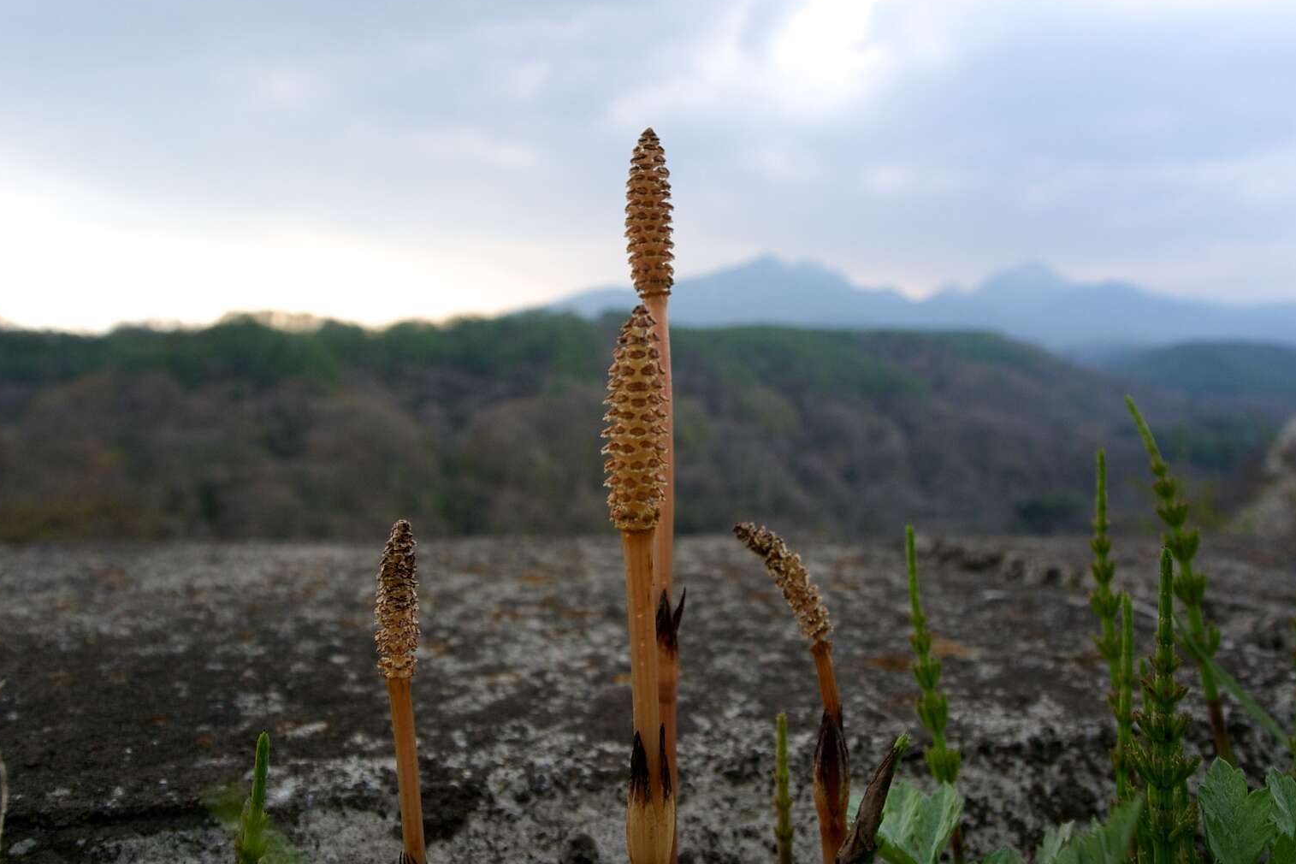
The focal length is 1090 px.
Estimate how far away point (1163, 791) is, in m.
0.196
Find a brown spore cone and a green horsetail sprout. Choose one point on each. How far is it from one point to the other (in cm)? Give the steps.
Brown spore cone: pixel (636, 427), depth ~ 16.1 cm
Green horsetail sprout: pixel (1164, 775), depth ~ 19.5 cm
Offset in the image plane ~ 11.3 cm
Depth offset = 19.5 - 16.1 = 3.4 cm
Total distance = sqrt(offset in the image plane**2 + depth offset**2) = sqrt(11.3**2 + 3.4**2) = 11.8 cm
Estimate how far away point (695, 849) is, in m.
0.266
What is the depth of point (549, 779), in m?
0.276
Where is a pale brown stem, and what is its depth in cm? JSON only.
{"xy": [668, 588], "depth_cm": 20.6}
